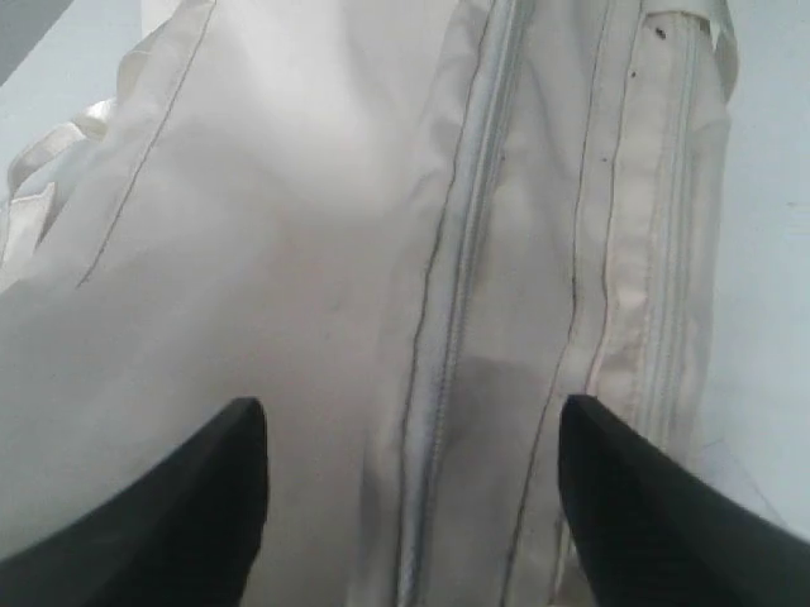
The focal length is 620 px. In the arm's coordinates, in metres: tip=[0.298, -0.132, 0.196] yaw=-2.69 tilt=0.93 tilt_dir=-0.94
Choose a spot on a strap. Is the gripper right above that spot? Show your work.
Strap: pixel (724, 25)
Going straight down, the gripper lands at: (500, 563)
Gap right in the picture ≈ 0.102 m
Gap up in the picture ≈ 0.156 m
Picture right, in the arm's axes = (cos(yaw), sin(yaw)) = (cos(-2.69), sin(-2.69)) = (-0.900, -0.436)
Picture up, in the arm's axes = (-sin(yaw), cos(yaw)) = (0.436, -0.900)
Move = gap right × picture right + gap up × picture up = 0.102 × (-0.900, -0.436) + 0.156 × (0.436, -0.900) = (-0.024, -0.185) m
New position = tip + move = (0.298, -0.132) + (-0.024, -0.185) = (0.274, -0.317) m
Distance to move = √((-0.024)² + (-0.185)²) = 0.187 m
Lined up (within 0.02 m)? 0.187 ≥ 0.02, so no
